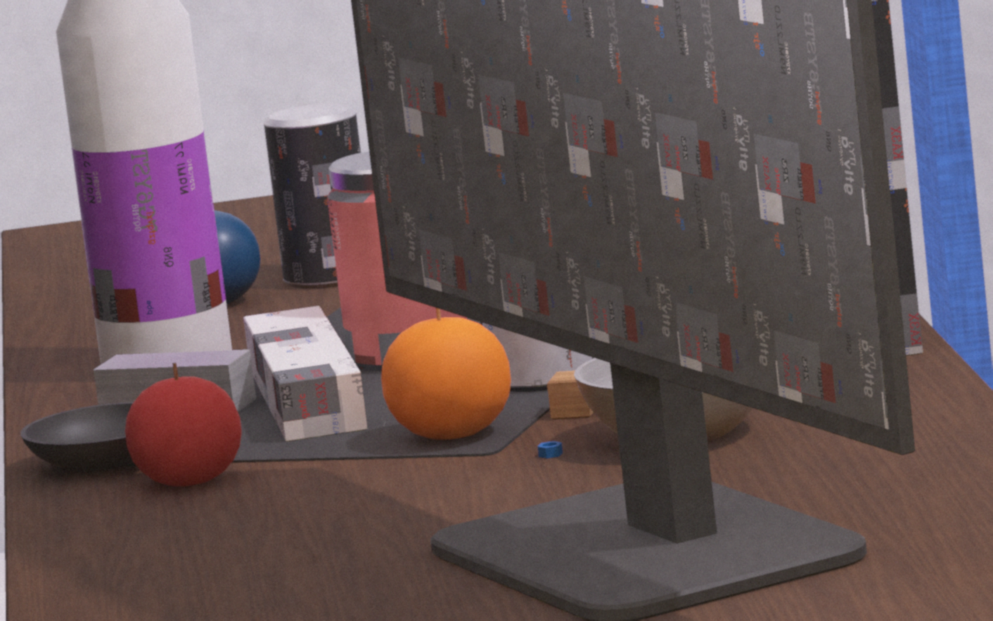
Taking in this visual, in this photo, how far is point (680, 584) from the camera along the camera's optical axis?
2.420 metres

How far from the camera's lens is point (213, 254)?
3.081 m

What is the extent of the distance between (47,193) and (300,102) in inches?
15.42

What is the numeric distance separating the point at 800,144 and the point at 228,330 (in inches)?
35.36

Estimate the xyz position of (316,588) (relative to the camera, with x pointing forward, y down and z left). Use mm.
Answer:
(2530, 151, 98)

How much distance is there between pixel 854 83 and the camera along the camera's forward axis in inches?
87.19

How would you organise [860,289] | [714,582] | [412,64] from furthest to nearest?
[412,64]
[714,582]
[860,289]

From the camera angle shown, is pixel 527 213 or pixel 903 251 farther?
pixel 903 251

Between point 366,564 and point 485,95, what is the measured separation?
26.7 centimetres

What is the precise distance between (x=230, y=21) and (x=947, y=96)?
186.8 centimetres

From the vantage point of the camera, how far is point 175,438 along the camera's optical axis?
9.018 feet

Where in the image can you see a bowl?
[81, 438]

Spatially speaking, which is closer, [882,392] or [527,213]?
[882,392]

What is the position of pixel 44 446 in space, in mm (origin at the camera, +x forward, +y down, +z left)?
(2819, 82, 274)

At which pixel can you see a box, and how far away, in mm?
(305, 373), 2864 mm

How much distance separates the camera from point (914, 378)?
2.840 metres

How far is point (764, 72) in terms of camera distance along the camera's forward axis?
7.513 ft

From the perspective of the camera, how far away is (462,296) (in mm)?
2653

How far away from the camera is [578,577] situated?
8.056ft
